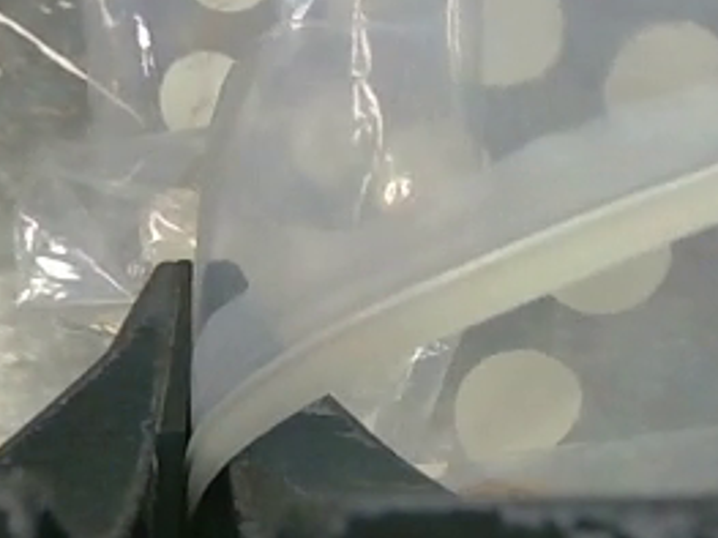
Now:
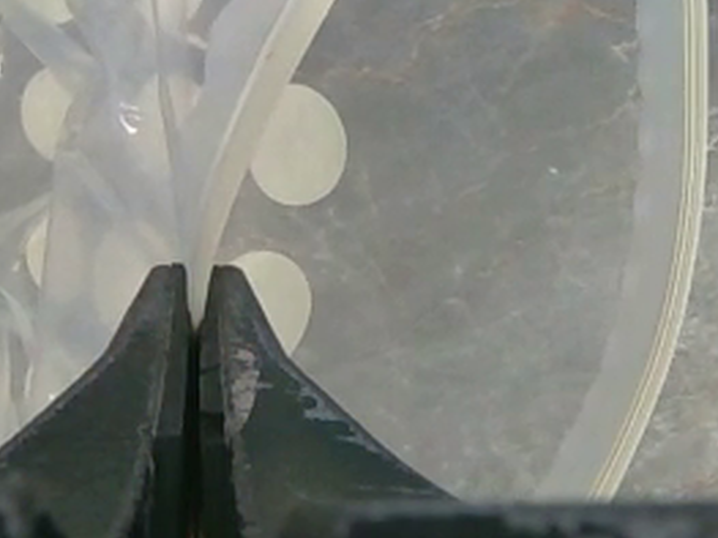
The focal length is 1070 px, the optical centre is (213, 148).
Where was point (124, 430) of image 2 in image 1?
on the gripper
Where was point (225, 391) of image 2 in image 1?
on the gripper
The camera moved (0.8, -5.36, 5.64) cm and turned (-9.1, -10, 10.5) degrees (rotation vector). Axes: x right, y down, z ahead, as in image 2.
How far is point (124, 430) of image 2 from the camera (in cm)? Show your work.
Match in image 1: it moves with the camera, so can't triangulate
Depth ~ 9.0 cm
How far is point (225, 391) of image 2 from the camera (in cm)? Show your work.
Match in image 1: it moves with the camera, so can't triangulate
Depth ~ 9.9 cm
